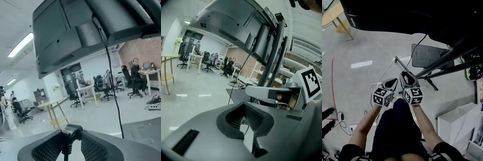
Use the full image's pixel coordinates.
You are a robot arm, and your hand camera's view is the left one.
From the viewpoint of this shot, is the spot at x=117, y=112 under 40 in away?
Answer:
No.
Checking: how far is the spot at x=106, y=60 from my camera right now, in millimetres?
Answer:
5258 mm.
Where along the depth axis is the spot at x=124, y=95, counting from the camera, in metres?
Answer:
2.854 m.
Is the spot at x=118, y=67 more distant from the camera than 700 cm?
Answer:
No.
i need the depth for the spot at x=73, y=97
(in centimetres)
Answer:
305.9 cm.
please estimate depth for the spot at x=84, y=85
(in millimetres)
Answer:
2609 mm.
